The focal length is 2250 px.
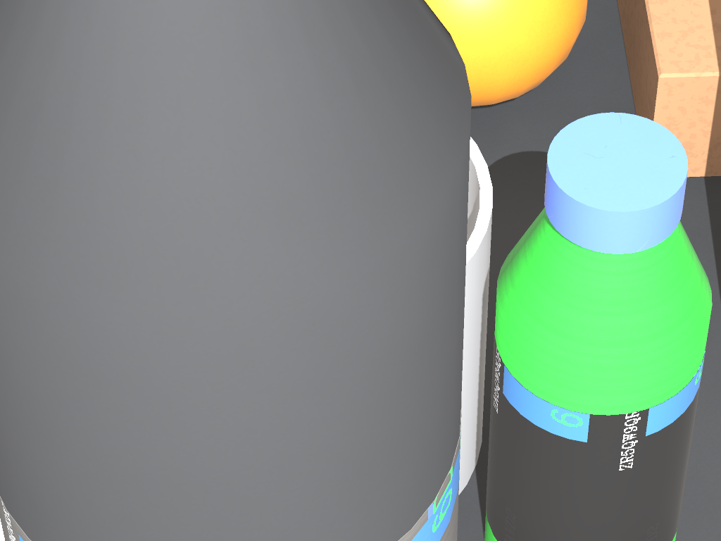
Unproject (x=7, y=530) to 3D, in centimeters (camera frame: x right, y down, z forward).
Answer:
(-6.4, 4.7, 41.1)

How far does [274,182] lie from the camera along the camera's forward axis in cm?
32.5

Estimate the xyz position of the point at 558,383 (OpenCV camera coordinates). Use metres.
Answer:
(0.044, 0.025, 0.503)

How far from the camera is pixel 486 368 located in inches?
24.54

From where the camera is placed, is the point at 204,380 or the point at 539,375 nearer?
the point at 204,380

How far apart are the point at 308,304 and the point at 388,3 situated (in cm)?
4.7

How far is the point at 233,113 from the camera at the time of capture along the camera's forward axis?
0.321 meters

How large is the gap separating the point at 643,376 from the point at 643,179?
0.047 meters

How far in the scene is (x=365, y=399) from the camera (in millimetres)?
359

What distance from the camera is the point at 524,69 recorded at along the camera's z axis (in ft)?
2.167

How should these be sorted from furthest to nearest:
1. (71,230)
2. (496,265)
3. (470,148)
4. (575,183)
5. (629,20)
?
(629,20), (496,265), (470,148), (575,183), (71,230)

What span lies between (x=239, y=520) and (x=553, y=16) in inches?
12.49

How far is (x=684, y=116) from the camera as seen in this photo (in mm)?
652

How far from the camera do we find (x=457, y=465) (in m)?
0.415

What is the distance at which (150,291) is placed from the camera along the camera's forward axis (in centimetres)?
32.9

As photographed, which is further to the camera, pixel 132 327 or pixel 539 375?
pixel 539 375

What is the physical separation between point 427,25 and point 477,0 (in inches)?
11.67
